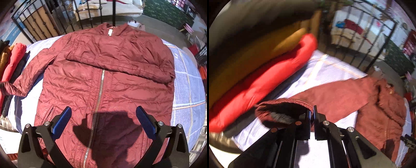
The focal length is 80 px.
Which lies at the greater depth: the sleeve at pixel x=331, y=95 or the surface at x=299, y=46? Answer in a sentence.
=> Comparing how far the sleeve at pixel x=331, y=95 and the surface at x=299, y=46 are from the camera, the farther is the sleeve at pixel x=331, y=95.
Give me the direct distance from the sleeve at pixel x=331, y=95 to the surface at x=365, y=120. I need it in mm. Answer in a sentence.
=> A straight line from the sleeve at pixel x=331, y=95 to the surface at x=365, y=120 would be 180 mm long.
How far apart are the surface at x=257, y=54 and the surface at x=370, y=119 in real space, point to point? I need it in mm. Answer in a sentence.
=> The segment joining the surface at x=257, y=54 and the surface at x=370, y=119 has a length of 412 mm.
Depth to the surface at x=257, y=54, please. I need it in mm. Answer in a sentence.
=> The range from the camera to the surface at x=257, y=54 is 108 mm.
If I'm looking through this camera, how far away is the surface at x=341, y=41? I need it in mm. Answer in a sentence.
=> Measured from the camera, the surface at x=341, y=41 is 1000 mm away.
